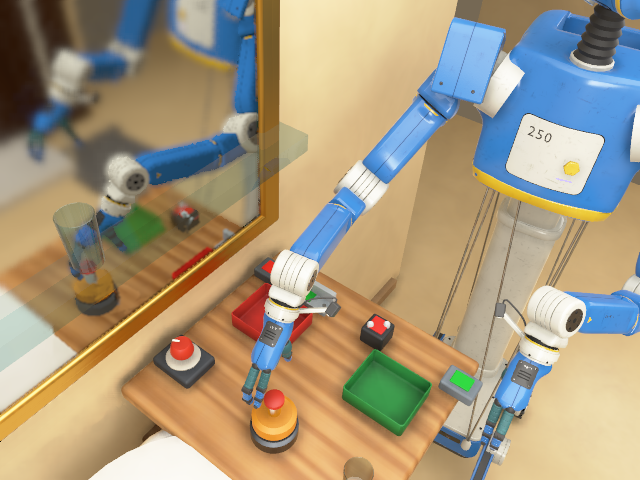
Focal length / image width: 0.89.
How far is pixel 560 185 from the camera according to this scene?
115.5 cm

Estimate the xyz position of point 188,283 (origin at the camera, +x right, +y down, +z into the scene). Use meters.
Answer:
(-0.269, 0.089, 1.172)

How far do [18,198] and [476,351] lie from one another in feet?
4.887

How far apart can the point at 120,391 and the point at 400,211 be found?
1.373 meters

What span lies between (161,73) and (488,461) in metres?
1.532

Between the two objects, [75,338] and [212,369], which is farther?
[212,369]

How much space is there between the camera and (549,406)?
7.348ft

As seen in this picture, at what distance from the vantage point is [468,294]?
264.7 cm

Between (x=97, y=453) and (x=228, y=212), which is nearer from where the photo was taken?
(x=228, y=212)

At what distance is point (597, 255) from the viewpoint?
9.469 ft

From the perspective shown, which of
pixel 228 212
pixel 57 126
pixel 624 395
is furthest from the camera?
pixel 624 395

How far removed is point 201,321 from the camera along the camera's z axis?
1.377 metres

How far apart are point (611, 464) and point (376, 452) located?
1.373m

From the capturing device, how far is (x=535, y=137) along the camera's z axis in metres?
1.134

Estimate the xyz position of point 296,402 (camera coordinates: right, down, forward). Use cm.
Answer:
(-5.1, 35.0, 123.2)

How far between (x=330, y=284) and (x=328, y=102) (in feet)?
1.527

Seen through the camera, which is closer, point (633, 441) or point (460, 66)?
point (460, 66)

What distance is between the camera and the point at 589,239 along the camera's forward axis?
297.2cm

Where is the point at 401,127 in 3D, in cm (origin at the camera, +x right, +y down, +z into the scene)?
(17.1, -23.6, 119.9)

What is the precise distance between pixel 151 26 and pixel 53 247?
35.5 cm

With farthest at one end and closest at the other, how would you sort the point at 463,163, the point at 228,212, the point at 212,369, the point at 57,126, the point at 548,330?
the point at 463,163 → the point at 212,369 → the point at 228,212 → the point at 548,330 → the point at 57,126

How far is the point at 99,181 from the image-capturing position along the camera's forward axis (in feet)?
2.856

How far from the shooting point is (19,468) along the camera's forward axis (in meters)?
1.106
